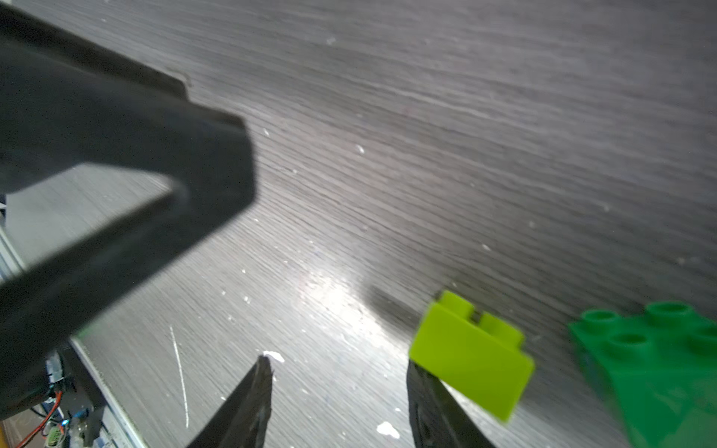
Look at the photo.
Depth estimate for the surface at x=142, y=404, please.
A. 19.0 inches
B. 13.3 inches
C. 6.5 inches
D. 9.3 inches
D
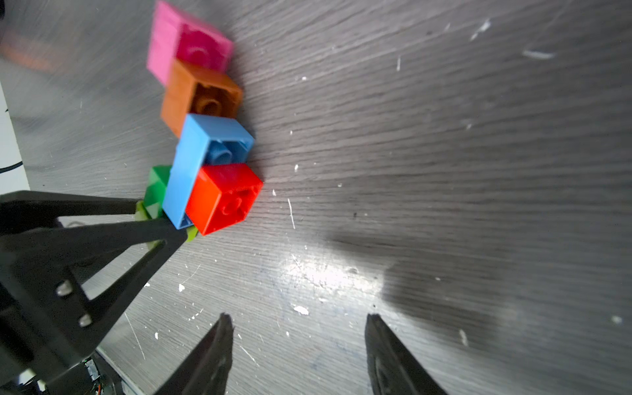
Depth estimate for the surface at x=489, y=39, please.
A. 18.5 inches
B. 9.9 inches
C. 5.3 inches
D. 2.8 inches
D
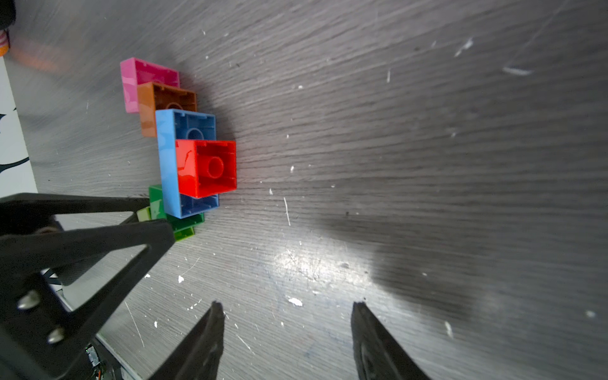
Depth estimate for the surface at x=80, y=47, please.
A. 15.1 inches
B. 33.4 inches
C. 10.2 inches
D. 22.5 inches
C
